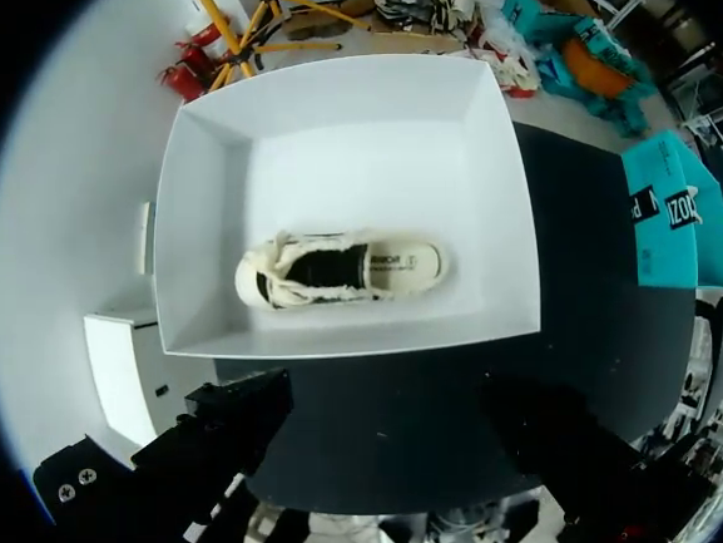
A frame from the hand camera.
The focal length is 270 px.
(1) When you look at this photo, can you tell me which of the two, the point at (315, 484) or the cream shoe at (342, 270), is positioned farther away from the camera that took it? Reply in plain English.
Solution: The point at (315, 484).
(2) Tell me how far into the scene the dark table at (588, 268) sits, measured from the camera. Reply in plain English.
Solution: The depth is 0.316 meters.
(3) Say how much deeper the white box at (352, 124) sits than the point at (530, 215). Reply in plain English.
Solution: About 0.157 meters further away.
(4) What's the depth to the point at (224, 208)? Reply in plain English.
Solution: Close to 0.363 meters.
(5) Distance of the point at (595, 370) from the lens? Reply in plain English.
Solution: I'd say 0.306 meters.
